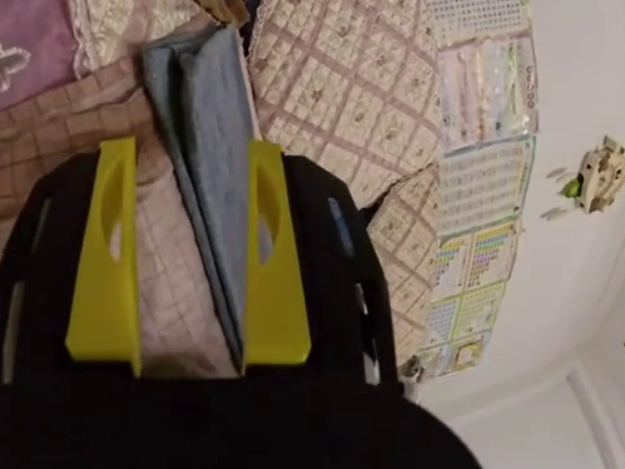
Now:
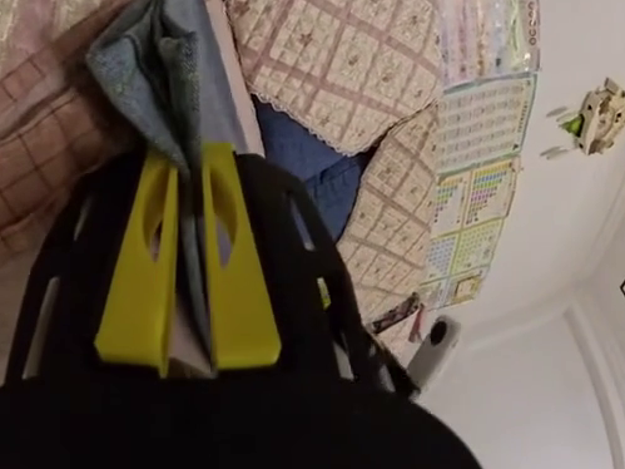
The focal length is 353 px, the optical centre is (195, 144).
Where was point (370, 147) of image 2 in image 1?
[373, 202]
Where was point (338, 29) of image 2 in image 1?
[347, 88]
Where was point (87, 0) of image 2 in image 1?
[167, 23]
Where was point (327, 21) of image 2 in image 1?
[337, 80]
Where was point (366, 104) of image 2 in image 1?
[370, 160]
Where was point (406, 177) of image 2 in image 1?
[408, 233]
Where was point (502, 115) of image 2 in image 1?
[503, 178]
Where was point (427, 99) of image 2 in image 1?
[428, 158]
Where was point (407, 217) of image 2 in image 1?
[409, 274]
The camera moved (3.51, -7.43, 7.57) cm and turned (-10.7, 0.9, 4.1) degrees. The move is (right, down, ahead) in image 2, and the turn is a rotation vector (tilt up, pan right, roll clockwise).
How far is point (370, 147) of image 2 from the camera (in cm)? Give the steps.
Same point in image 1: (373, 202)
Lens distortion: too large to triangulate
Estimated depth ≈ 125.2 cm
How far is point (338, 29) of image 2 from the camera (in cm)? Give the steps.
Same point in image 1: (347, 88)
Lens distortion: too large to triangulate
Estimated depth ≈ 91.2 cm
